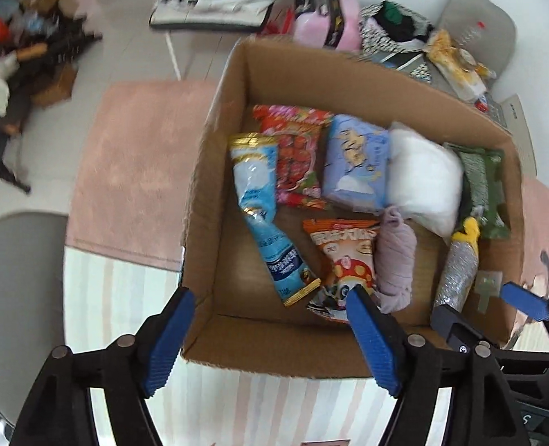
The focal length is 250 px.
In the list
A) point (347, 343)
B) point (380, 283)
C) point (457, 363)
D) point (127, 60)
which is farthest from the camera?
point (127, 60)

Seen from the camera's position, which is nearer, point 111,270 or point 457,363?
point 457,363

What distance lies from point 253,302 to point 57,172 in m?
1.39

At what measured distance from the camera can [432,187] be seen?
0.766 feet

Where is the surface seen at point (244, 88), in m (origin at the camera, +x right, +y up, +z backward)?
(-0.031, 0.139, -0.233)

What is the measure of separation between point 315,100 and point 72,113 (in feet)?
4.89

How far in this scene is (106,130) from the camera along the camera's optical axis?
0.894 feet

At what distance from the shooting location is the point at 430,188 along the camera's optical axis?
234 millimetres

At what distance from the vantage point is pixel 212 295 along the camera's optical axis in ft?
0.83

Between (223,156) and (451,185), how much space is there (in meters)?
0.25

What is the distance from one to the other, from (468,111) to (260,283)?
12.18 inches

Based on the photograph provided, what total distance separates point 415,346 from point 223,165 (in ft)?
0.66

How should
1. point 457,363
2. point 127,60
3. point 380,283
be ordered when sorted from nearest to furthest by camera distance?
point 457,363
point 380,283
point 127,60

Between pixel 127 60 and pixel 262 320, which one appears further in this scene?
pixel 127 60

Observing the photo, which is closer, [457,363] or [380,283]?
[457,363]

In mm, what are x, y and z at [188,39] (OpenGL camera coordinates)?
(-480, 1041, -1088)

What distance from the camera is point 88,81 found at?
101.8cm

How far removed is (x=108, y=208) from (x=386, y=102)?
0.35 metres

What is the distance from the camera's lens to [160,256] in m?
0.27

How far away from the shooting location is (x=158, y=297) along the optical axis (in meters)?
0.26

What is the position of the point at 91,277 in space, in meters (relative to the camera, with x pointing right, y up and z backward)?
(-0.233, -0.070, -0.254)

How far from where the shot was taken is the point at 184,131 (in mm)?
283

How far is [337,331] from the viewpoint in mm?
245
